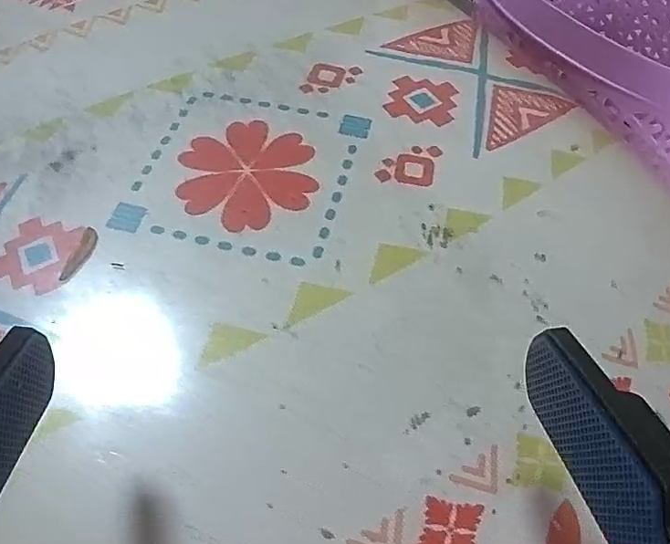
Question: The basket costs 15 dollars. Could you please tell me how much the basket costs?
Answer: The basket costs 15 dollars.

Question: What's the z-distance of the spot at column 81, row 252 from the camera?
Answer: Depth: 18.0 centimetres.

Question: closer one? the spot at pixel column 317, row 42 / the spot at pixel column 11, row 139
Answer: The nearer one is the spot at pixel column 11, row 139.

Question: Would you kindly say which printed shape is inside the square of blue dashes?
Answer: A red flower with heart-shaped petals is inside the dashed blue square.

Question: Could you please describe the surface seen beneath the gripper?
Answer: A white surface with colourful geometric prints

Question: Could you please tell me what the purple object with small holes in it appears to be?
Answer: A plastic basket

